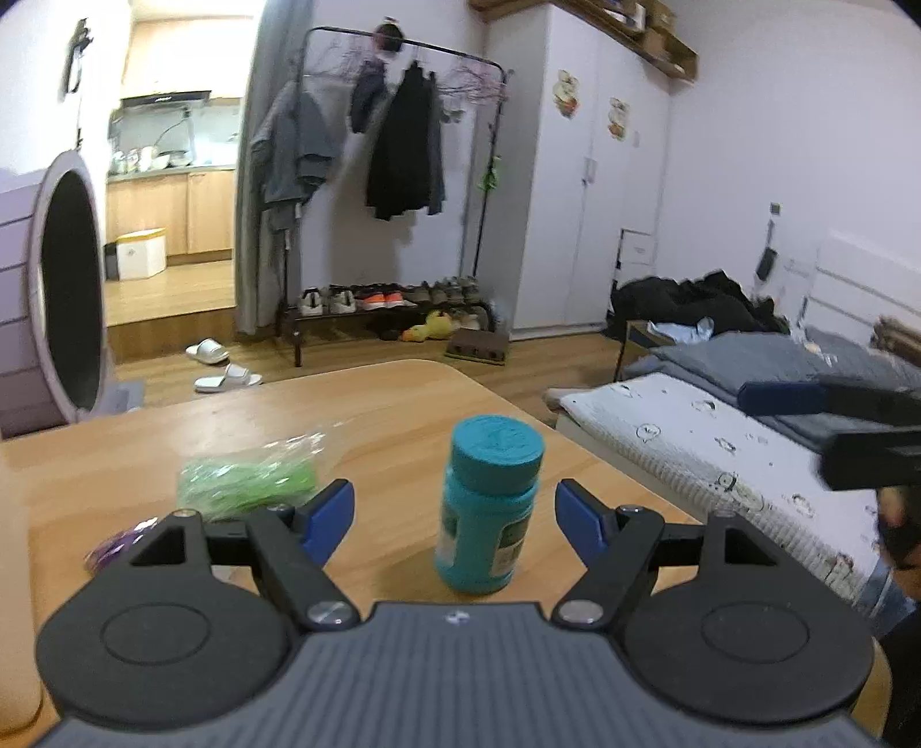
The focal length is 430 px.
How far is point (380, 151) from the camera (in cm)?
172.5
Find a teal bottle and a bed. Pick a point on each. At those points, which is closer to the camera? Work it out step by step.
Teal bottle: pixel (490, 507), depth ≈ 18.7 cm
Bed: pixel (719, 449), depth ≈ 51.5 cm
Compare the depths: 18.7 < 51.5
Closer to the camera: teal bottle
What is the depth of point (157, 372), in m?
1.487
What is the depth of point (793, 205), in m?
1.706
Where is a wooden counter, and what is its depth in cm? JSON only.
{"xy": [375, 415], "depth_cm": 37.3}
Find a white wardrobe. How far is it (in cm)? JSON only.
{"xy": [598, 190], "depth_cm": 207.7}
